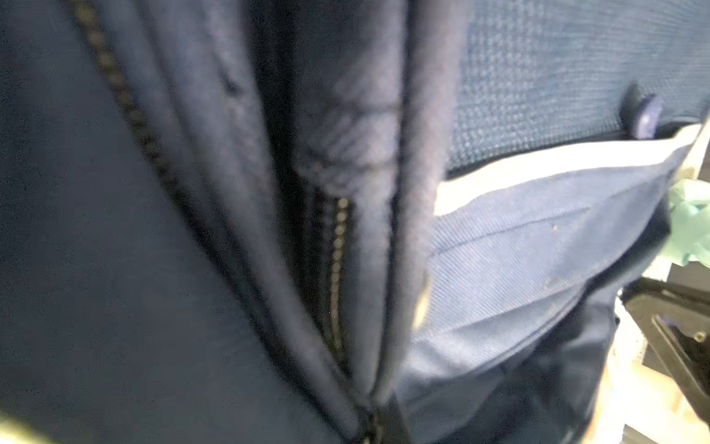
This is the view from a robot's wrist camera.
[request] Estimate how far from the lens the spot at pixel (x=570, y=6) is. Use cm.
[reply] Around 6 cm.
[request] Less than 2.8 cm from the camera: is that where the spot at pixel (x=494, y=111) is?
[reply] No.
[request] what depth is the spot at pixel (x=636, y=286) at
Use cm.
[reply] 19 cm or so.
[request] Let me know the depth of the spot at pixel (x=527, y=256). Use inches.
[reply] 4 in.
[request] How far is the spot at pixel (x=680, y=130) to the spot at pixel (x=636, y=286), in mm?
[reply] I'd say 96 mm.
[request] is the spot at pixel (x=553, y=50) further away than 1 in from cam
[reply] Yes.
